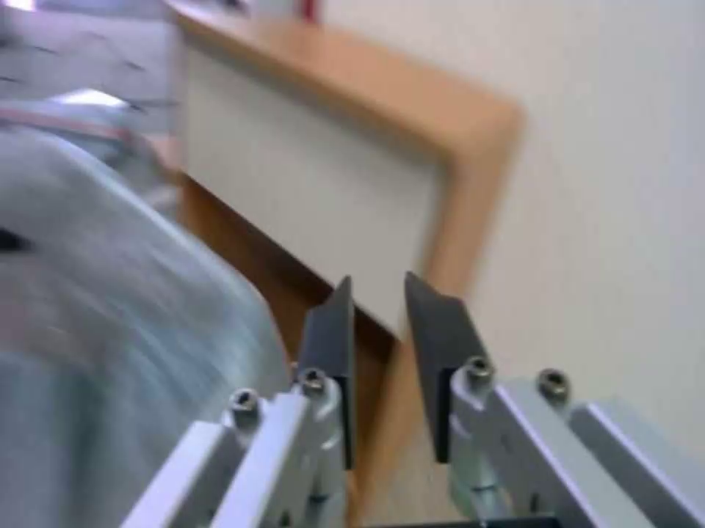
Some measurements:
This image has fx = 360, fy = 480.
Give me the depth of the surface at (x=425, y=125). Tell me briefly.
About 31.0 centimeters from the camera.
Tell me how far into the scene the surface at (x=422, y=105) sits, measured from the camera. Tell me briefly.
35.9 centimeters or so.
Quick one: the surface at (x=557, y=202) or the surface at (x=617, y=93), which is farther out from the camera? Tell me briefly.
The surface at (x=557, y=202) sits farther back.
